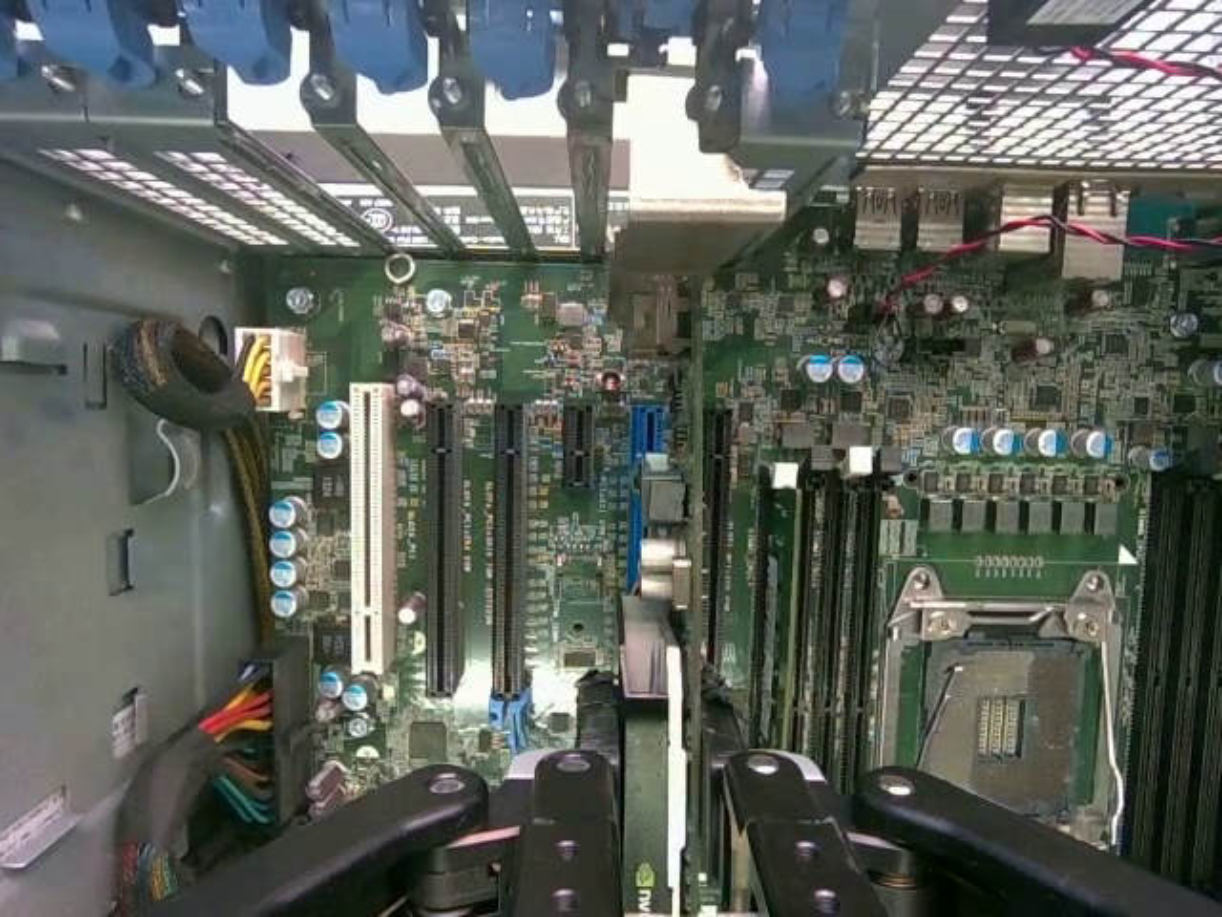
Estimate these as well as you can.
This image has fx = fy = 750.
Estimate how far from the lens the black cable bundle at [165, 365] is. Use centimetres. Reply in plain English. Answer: Its depth is about 16.5 cm.
